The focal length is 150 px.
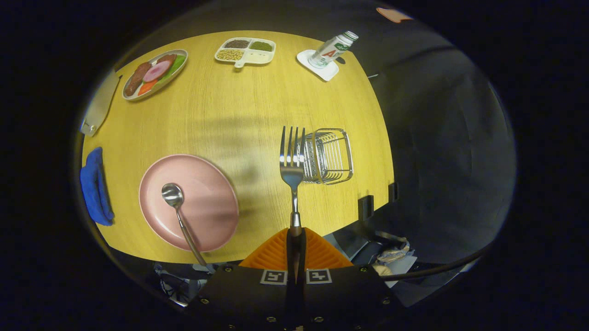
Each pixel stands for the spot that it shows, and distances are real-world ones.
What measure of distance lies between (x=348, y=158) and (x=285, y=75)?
1.009 ft

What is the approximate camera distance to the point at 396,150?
70.9cm

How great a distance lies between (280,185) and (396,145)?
728mm

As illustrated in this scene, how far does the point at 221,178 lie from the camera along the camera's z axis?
0.24 metres

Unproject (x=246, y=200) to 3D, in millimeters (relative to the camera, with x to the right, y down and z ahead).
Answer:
(-100, 64, 275)

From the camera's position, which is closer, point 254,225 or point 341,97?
point 254,225

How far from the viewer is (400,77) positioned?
0.46 m

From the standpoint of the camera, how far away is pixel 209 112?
0.814 feet

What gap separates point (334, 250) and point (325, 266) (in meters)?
0.02

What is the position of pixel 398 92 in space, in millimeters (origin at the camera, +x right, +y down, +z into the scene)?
(501, -454, 522)

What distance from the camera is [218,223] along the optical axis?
0.24m

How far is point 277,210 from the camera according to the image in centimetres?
30.2

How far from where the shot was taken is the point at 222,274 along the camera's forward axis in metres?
0.06

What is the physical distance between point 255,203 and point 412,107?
0.80m

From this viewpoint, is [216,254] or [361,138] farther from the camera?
[361,138]

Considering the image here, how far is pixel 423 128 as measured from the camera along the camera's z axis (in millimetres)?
512

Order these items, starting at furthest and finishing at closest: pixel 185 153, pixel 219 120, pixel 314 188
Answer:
pixel 314 188 → pixel 219 120 → pixel 185 153

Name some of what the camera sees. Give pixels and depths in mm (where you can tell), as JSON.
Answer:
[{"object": "yellow table", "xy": [229, 115], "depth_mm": 267}, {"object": "wire cutlery holder", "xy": [329, 156]}, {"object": "bottle", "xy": [332, 50]}, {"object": "steel spoon", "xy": [177, 207], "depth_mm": 200}, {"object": "blue cloth", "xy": [95, 186]}, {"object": "pink plate", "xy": [202, 207], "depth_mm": 230}]
